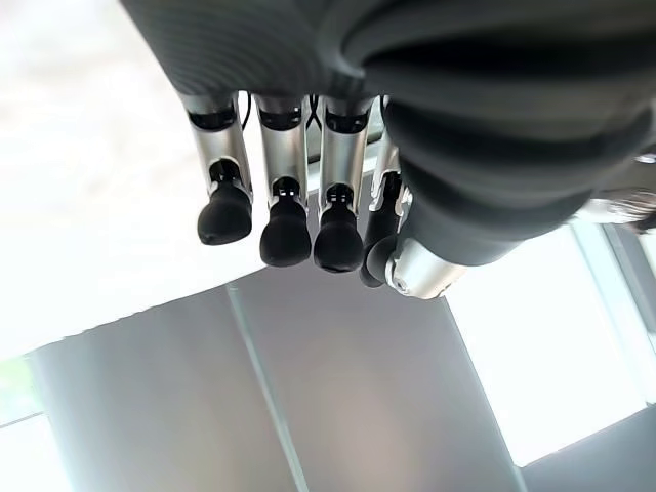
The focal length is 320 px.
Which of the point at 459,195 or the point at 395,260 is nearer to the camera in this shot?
the point at 459,195

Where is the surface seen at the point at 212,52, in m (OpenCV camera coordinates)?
(-0.027, -0.047, 0.071)

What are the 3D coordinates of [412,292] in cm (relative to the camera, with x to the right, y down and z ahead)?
(3.3, 1.2, 13.6)

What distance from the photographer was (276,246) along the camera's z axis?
0.125 metres

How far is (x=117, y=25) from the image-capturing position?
18.7cm

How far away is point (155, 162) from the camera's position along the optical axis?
31.8 centimetres

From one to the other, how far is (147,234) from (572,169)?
0.507m

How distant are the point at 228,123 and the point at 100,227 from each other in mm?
381

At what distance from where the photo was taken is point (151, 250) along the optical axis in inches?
20.24

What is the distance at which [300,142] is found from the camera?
127 millimetres

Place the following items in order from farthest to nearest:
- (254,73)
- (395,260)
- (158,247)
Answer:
(158,247) → (395,260) → (254,73)

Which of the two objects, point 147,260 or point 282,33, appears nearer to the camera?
point 282,33

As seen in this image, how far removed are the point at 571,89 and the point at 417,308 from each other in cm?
150.9

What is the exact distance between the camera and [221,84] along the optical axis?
0.267ft

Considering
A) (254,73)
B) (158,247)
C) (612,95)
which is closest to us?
(612,95)

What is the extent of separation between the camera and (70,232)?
14.91 inches

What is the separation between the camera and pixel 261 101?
0.344ft

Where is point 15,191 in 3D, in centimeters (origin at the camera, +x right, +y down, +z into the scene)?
(-27.9, -6.4, 27.9)

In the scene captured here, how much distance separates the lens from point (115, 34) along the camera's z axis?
0.191 metres

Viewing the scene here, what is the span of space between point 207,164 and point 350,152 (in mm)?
53

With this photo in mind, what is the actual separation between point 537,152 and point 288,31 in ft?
0.178

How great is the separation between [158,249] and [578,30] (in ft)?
1.874

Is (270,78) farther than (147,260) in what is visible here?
No
